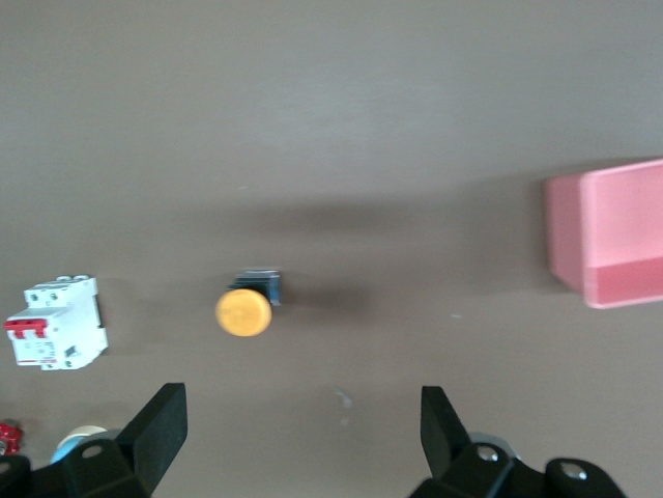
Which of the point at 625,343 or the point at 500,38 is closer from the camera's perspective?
the point at 500,38

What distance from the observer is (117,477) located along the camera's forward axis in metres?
0.096

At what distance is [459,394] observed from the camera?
410 millimetres

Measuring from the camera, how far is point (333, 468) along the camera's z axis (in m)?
0.428

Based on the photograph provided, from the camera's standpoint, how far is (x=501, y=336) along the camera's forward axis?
1.300 feet

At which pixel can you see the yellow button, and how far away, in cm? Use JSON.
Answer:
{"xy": [244, 309], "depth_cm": 31.0}

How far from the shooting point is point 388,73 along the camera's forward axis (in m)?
0.346

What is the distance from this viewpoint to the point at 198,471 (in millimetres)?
430

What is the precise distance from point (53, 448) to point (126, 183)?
0.986ft

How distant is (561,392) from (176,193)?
43.0cm

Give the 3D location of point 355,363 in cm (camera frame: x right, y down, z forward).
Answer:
(2.2, 11.3, 40.3)

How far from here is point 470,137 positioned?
1.171 feet

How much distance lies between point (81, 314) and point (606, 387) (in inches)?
20.44

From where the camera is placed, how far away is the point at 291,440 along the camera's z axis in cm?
42.2

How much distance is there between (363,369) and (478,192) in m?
0.205

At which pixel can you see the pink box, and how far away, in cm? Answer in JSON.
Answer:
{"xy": [611, 233], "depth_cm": 37.2}

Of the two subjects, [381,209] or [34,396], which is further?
[34,396]

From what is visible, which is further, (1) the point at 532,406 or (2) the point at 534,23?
(1) the point at 532,406

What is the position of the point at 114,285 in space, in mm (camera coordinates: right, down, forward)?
(-213, 34, 386)
